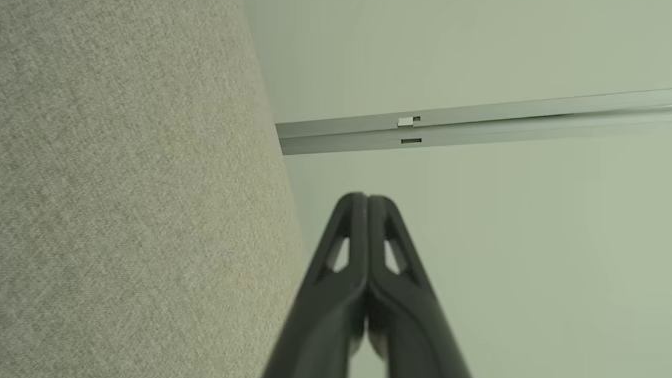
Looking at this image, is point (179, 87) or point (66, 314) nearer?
point (66, 314)

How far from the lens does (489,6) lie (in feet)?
2.050

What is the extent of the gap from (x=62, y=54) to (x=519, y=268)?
2.871 ft

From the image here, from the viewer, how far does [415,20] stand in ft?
2.136

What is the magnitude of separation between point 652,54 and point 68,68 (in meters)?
0.702

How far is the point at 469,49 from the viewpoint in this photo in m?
0.664

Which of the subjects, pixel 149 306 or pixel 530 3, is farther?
pixel 530 3

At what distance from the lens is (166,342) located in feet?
0.730

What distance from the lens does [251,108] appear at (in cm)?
35.5

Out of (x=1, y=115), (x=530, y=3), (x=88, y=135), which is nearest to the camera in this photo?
(x=1, y=115)

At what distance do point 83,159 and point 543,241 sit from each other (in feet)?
2.706

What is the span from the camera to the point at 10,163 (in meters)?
0.149

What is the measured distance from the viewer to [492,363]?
1.081 metres

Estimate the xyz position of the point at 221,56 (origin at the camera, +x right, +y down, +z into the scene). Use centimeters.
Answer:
(-7.1, -8.2, 30.3)

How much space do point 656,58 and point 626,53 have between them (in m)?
0.041

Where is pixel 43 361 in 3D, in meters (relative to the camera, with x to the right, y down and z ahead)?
(-0.095, 0.056, 0.158)

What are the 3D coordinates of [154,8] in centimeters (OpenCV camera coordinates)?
(-8.5, -8.5, 22.8)

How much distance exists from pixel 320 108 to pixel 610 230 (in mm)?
535

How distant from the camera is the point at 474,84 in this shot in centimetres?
69.4

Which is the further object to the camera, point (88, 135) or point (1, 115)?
point (88, 135)

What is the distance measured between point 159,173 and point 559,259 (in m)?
0.825

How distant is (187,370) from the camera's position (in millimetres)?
238

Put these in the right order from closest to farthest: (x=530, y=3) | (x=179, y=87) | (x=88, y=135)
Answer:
1. (x=88, y=135)
2. (x=179, y=87)
3. (x=530, y=3)
